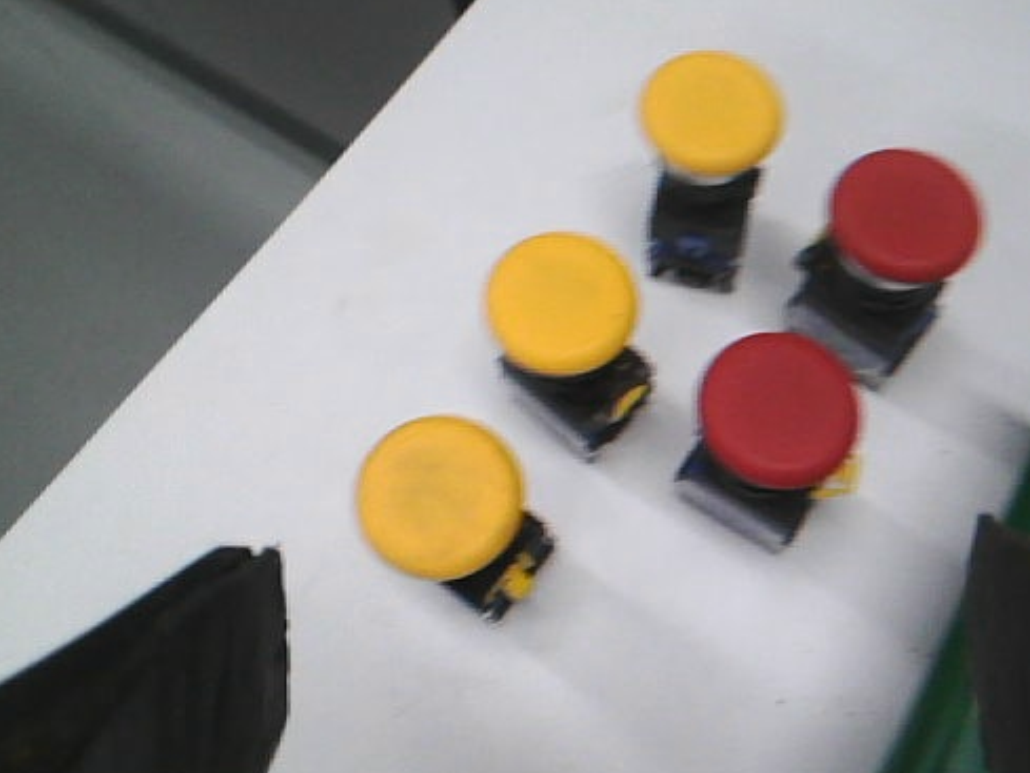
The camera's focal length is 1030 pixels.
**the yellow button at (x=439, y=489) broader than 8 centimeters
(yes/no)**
No

